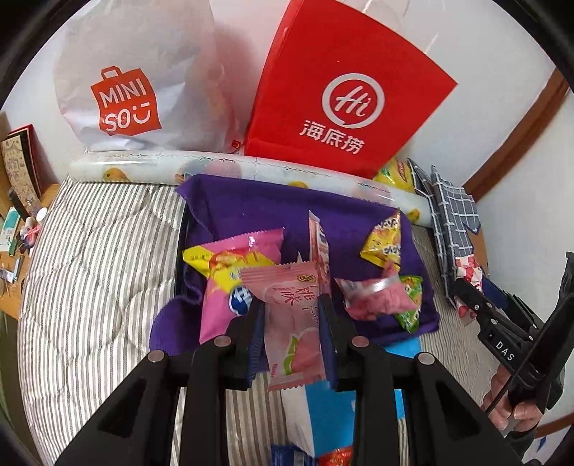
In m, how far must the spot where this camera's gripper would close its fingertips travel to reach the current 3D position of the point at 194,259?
0.107

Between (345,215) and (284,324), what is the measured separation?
0.813 ft

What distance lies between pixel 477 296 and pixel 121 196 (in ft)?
1.372

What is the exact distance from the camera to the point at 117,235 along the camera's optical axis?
0.199 m

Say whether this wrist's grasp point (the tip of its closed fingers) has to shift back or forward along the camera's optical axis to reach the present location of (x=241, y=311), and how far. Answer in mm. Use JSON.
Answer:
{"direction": "forward", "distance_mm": 34}

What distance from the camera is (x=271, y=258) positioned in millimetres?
192

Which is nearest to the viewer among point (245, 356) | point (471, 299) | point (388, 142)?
point (245, 356)

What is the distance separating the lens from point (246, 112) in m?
0.327

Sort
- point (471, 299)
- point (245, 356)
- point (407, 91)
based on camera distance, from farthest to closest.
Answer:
point (407, 91) → point (471, 299) → point (245, 356)

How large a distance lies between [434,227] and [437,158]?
0.235m

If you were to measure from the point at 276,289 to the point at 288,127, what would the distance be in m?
0.241

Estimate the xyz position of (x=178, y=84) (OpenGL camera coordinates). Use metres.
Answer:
(-0.117, 0.164, -0.161)

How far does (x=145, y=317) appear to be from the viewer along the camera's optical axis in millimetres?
175

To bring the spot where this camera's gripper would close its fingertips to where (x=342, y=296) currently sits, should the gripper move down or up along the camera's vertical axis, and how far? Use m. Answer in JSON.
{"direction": "down", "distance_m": 0.028}

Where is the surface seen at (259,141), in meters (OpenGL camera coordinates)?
(-0.045, 0.148, -0.290)

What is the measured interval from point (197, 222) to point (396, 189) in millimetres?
333

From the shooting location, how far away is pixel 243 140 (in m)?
0.340

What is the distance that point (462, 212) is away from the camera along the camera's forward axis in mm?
449

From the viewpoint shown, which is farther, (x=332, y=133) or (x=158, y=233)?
(x=332, y=133)

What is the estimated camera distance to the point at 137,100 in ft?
0.525

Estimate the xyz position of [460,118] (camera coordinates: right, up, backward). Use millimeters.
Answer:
(407, 303, -350)

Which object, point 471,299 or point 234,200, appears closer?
point 471,299

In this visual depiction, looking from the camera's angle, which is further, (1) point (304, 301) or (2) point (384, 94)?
(2) point (384, 94)

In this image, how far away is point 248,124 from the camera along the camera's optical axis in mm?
329

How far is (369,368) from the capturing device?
0.195 feet

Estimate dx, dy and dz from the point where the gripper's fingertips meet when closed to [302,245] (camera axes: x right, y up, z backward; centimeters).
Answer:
(1.4, 3.3, -14.9)

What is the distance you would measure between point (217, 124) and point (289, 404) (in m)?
0.334
